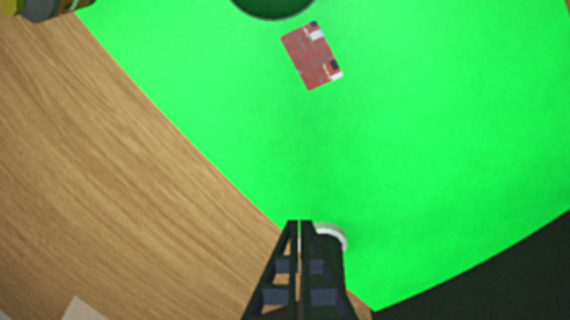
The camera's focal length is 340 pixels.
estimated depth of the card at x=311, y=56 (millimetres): 432
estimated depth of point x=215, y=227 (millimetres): 1503
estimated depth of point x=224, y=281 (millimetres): 1726
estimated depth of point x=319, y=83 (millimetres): 451
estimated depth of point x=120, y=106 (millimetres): 1205
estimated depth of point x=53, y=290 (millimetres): 2104
